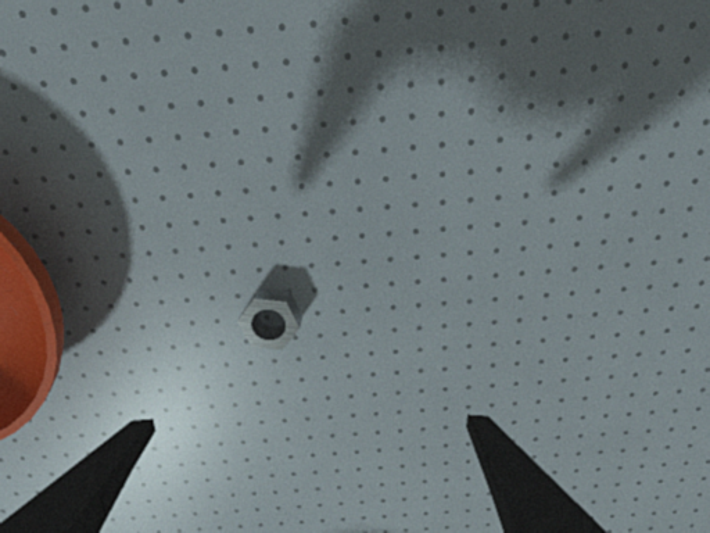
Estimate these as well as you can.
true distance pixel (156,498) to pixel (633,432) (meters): 0.211
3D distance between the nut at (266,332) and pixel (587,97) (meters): 0.134
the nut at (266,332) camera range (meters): 0.154
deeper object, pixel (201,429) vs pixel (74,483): pixel (201,429)
